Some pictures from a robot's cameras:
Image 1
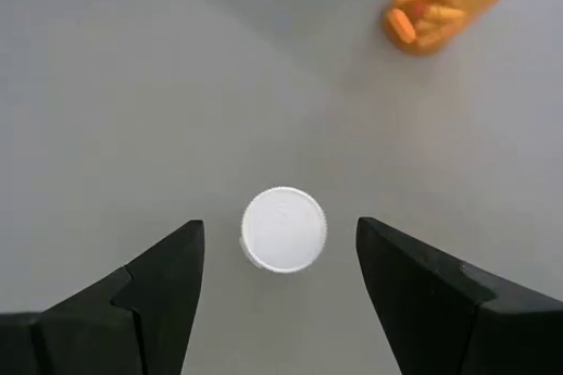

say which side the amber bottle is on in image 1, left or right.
right
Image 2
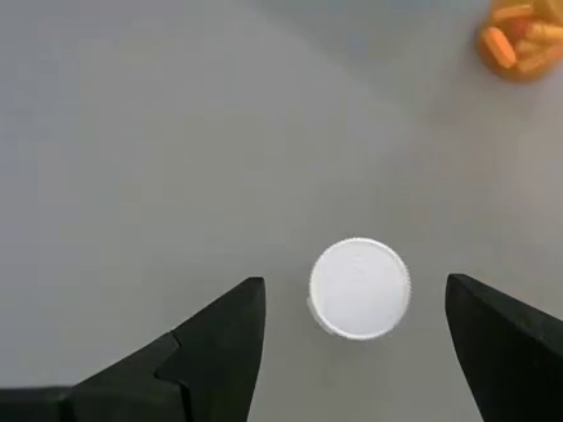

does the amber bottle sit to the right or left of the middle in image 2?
right
